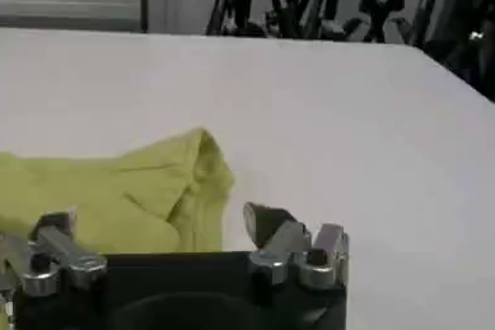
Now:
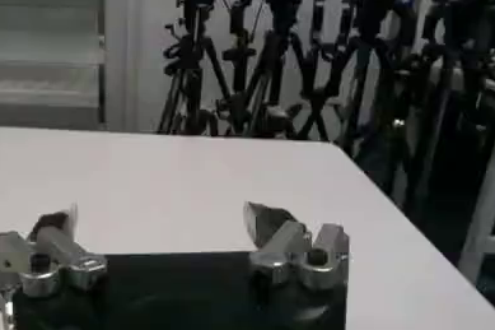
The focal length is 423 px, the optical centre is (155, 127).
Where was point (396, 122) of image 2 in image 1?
[473, 36]
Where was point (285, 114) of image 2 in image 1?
[341, 29]
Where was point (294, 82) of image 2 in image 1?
out of view
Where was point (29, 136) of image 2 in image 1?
[72, 39]
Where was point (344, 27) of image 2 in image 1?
out of view
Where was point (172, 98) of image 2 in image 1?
[218, 8]
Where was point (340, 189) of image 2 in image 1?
[423, 91]
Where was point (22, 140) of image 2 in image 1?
[64, 42]
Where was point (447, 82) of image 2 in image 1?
out of view
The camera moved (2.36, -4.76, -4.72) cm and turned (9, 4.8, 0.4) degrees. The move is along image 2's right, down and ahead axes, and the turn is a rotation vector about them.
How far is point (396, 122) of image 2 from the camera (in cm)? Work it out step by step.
In image 1: (473, 36)
Lens distortion: too large to triangulate
Estimated depth ≈ 116.5 cm
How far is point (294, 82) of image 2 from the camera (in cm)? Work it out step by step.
In image 1: out of view, so can't triangulate
Estimated depth ≈ 153.4 cm
